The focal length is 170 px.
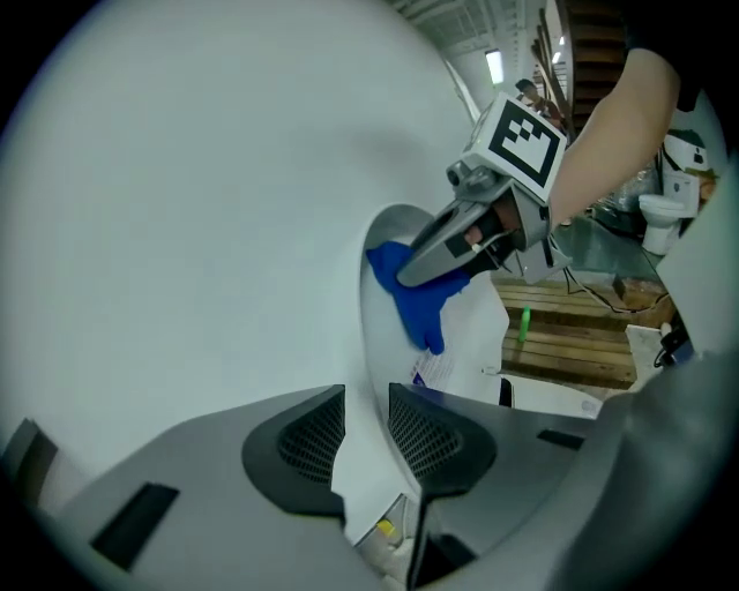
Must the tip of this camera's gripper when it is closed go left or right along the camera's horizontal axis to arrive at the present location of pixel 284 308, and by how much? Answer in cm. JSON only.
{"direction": "left", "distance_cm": 9.8}

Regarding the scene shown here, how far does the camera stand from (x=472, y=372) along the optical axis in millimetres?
364

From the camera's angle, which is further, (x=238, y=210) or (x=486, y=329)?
(x=486, y=329)

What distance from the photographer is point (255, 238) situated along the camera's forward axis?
0.527 feet

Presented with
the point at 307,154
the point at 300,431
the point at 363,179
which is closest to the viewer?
the point at 300,431

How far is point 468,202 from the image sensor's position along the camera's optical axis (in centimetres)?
13.4

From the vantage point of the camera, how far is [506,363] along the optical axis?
82.8 centimetres

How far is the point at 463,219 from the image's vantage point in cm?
12.3

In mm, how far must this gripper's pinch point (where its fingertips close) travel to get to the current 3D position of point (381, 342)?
83

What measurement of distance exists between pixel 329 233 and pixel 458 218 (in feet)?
0.511

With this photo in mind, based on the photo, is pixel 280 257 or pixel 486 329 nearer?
pixel 280 257

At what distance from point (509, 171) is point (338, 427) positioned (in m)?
0.209

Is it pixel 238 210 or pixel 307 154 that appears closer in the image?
pixel 238 210

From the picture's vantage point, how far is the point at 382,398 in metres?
0.181

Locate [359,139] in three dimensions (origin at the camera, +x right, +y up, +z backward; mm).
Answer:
(-15, 281, -248)

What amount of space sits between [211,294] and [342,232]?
6.79 inches

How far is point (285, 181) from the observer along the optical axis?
0.579 ft

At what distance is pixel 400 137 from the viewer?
13.32 inches

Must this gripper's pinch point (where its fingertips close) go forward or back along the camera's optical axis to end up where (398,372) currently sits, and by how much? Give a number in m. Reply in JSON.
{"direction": "forward", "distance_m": 0.091}

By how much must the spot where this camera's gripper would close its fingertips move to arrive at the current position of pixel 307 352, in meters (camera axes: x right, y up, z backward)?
(-0.078, -0.011, -0.082)

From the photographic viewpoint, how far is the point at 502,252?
0.148 meters

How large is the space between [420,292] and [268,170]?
0.223 meters

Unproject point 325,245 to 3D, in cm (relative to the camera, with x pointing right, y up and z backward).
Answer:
(-5.5, 6.6, -21.4)

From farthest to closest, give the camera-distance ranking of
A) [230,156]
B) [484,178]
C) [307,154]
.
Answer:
1. [307,154]
2. [230,156]
3. [484,178]

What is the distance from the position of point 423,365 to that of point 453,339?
0.110 metres

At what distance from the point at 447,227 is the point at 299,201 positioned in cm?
17.2

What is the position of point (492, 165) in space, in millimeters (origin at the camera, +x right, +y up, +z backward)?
(88, 94, -92)
